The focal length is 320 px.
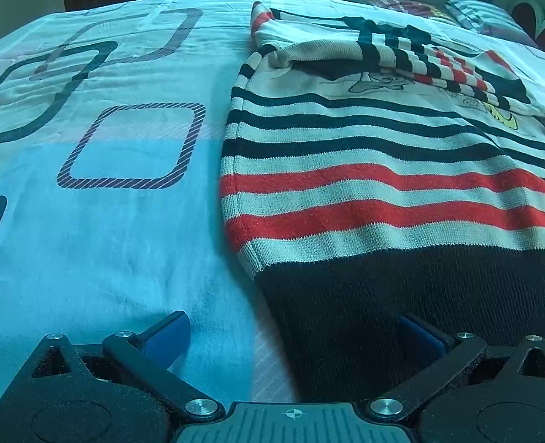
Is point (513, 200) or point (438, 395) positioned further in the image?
point (513, 200)

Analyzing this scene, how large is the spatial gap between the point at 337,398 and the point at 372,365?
2.3 cm

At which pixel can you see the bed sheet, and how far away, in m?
[83, 223], 0.181 m

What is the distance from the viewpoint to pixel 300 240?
6.62 inches

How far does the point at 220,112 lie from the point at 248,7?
37.1 cm

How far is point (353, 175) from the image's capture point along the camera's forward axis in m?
0.194

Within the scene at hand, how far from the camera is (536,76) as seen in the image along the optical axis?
0.450 meters

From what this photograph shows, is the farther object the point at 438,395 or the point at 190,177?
the point at 190,177

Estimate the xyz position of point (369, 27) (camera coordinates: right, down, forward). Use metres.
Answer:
(0.148, -0.315, 0.420)

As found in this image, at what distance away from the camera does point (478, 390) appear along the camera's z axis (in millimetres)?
55

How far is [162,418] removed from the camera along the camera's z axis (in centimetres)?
5.4

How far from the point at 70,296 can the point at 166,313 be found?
0.205 feet

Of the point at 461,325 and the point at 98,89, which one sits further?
the point at 98,89

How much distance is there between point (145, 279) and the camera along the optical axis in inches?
6.32

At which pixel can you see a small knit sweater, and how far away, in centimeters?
(400,184), 19.8 centimeters

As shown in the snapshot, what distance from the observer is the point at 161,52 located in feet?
1.139

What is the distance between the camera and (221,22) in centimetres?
42.1

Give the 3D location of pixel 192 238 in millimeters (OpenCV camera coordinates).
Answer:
(-46, 9, 178)

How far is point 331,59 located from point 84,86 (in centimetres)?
27.8
